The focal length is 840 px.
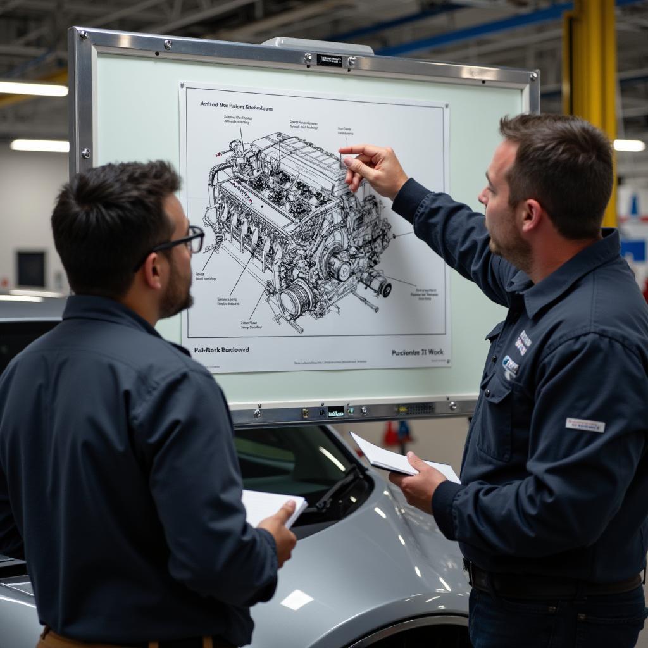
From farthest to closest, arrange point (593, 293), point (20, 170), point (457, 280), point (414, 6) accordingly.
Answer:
point (20, 170), point (414, 6), point (457, 280), point (593, 293)

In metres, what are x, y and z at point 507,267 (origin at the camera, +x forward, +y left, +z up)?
(2.11, -0.46, 0.14)

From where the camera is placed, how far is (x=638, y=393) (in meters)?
1.54

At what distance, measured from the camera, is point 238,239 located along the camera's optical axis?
2.23m

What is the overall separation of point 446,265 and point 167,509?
4.53 feet

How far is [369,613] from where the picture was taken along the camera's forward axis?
2.26 metres

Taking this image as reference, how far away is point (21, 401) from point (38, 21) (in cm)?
1158

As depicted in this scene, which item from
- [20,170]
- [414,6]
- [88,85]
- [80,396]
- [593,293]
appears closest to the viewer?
[80,396]

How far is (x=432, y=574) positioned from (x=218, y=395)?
1344 mm

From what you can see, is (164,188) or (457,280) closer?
(164,188)

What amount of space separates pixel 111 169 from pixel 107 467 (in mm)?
505

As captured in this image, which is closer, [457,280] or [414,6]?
[457,280]

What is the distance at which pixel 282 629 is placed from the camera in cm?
214

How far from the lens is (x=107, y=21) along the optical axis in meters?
10.3

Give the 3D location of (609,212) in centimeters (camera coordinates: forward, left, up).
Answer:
(573, -195, 76)

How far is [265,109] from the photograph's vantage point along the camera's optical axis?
7.40 ft

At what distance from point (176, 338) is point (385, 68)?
37.9 inches

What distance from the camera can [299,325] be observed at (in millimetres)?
2295

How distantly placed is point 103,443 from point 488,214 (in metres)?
0.94

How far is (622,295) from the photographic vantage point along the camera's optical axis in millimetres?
1635

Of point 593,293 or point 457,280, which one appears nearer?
point 593,293

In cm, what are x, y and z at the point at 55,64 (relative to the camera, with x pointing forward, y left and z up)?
(1212, 387, 374)

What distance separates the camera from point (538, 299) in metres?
1.72
